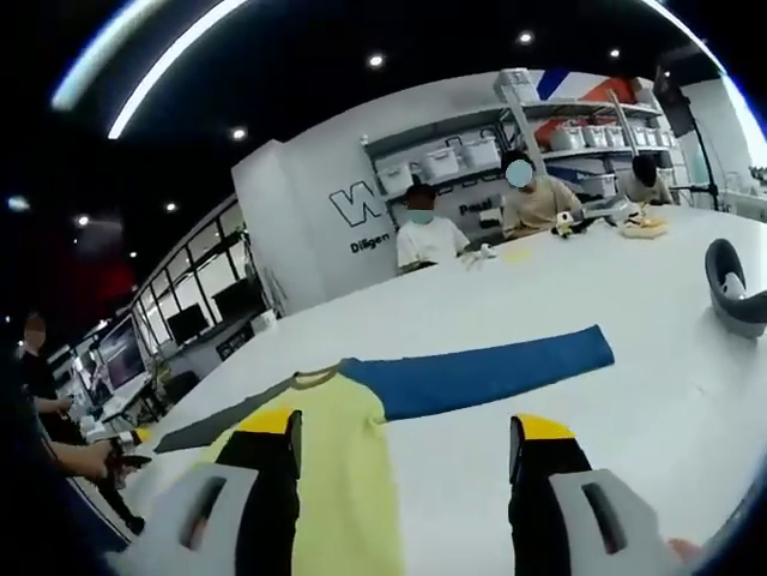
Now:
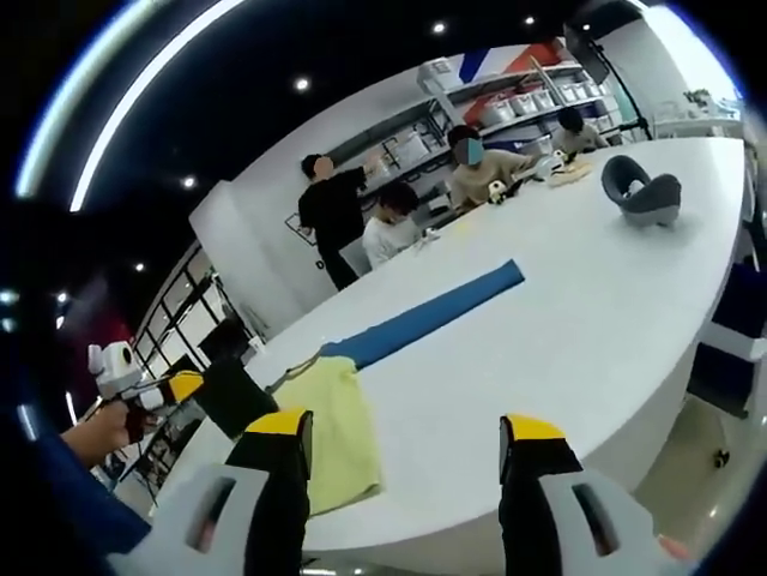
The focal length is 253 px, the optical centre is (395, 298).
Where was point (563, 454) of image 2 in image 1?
on the gripper
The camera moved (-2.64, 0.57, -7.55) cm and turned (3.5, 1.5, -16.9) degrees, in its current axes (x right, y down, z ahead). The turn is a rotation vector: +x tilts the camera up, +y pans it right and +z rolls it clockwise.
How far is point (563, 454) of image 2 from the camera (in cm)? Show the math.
Same point in image 1: it moves with the camera, so can't triangulate
Estimated depth ~ 6.4 cm
